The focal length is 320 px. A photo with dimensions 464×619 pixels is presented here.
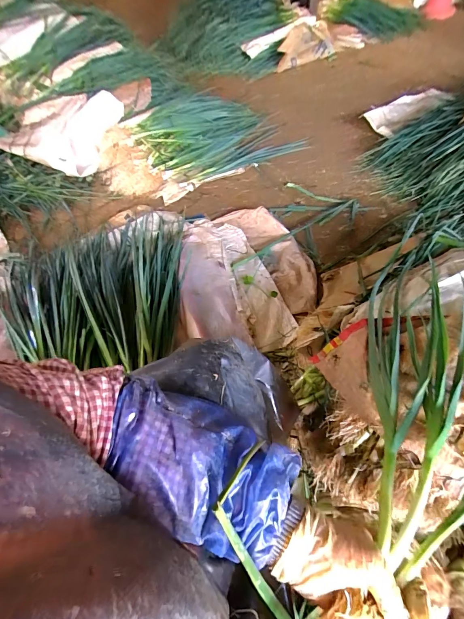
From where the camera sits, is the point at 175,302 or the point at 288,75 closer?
the point at 175,302

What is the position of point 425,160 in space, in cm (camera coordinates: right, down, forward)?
(73.0, -56.1, 119.1)

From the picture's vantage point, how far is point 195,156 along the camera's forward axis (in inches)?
57.50

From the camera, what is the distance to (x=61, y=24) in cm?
163.3

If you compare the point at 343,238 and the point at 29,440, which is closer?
the point at 29,440

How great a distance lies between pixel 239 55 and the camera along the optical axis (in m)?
2.014

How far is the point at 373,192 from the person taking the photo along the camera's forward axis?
121.5 centimetres

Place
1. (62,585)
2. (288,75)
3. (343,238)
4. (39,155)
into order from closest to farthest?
(62,585) → (343,238) → (39,155) → (288,75)

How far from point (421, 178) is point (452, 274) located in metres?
0.687

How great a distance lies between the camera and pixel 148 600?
0.176 metres

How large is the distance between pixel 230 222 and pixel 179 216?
19.7 centimetres

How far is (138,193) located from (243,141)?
23.09 inches

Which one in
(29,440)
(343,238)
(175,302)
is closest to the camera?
(29,440)

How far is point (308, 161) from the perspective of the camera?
137.5 cm

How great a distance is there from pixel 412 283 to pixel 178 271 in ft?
2.125

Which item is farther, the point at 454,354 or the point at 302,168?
the point at 302,168

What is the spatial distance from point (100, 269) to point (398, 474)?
3.038ft

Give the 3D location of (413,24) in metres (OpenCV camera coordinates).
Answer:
(1.169, -1.835, 2.036)

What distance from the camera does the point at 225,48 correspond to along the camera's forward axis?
2005 mm

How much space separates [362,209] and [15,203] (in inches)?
54.08

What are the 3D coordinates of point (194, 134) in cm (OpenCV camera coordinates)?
(-17.3, -80.9, 146.2)

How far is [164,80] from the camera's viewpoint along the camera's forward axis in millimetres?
1722

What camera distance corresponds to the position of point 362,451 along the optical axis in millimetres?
494
